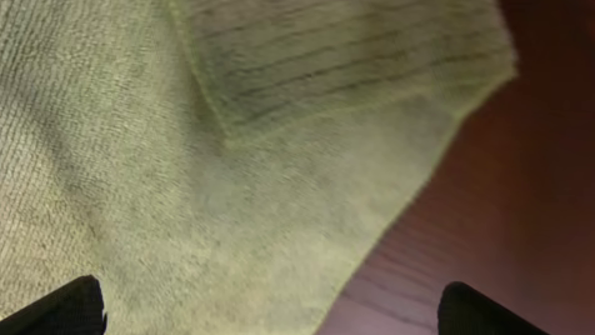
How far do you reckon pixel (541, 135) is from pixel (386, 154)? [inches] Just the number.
3.4

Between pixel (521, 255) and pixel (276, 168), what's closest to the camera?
pixel (276, 168)

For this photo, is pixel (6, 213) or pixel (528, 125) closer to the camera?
pixel (6, 213)

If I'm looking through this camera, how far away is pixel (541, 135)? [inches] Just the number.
8.0

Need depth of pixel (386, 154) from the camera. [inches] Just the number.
6.9

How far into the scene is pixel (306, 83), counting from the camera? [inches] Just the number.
5.9

